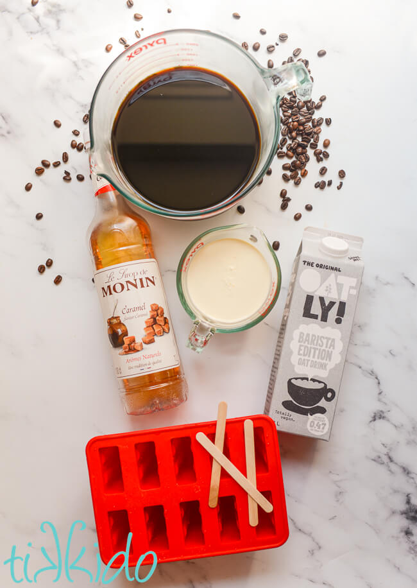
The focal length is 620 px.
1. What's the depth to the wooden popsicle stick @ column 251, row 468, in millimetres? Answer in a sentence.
The camera is separated from the wooden popsicle stick @ column 251, row 468 by 651 mm.
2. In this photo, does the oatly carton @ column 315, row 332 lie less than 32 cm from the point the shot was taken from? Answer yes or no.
no
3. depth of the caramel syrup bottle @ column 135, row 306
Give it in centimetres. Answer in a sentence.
From the viewpoint of this photo, the caramel syrup bottle @ column 135, row 306 is 66.0 cm away.
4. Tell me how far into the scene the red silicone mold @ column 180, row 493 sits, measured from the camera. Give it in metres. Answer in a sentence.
Measured from the camera, the red silicone mold @ column 180, row 493 is 0.656 m away.
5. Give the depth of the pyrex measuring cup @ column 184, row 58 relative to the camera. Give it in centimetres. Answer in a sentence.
Looking through the camera, the pyrex measuring cup @ column 184, row 58 is about 66.6 cm away.
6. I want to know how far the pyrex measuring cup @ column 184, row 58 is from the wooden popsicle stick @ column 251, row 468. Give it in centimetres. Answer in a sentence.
The distance from the pyrex measuring cup @ column 184, row 58 to the wooden popsicle stick @ column 251, row 468 is 44.3 cm.
